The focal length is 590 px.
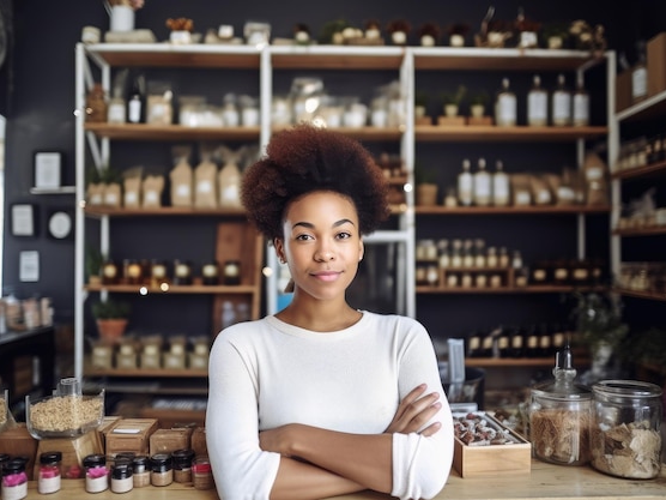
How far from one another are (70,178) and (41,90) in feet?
1.92

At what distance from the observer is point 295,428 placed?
1.13 metres

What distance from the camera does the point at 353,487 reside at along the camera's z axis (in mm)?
1133

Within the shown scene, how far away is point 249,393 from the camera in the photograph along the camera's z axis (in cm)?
116

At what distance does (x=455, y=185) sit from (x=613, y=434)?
2630mm

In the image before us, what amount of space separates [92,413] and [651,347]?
2.59 m

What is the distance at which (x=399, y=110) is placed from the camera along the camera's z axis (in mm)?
3407

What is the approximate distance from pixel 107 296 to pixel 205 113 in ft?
4.20

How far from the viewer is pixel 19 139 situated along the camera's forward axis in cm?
366

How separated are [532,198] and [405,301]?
0.98m

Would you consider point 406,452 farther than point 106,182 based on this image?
No

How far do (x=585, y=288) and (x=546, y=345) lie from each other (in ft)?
1.31

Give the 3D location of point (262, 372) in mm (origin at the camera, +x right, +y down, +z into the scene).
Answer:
(-143, 250, 1202)

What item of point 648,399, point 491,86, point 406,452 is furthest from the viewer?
point 491,86

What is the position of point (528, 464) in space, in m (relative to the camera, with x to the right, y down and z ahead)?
(0.43, 0.47, 1.30)

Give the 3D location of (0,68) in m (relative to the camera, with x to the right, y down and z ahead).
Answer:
(-2.01, -1.09, 3.51)

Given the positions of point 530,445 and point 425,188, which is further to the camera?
point 425,188

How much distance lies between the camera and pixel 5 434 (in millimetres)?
1304

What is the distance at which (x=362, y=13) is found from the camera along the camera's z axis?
381 cm

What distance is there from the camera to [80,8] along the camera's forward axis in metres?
3.72

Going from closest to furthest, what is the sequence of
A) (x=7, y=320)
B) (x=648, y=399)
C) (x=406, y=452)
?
(x=406, y=452)
(x=648, y=399)
(x=7, y=320)

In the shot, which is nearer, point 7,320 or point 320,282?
point 320,282

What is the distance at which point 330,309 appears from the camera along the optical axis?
4.16 feet
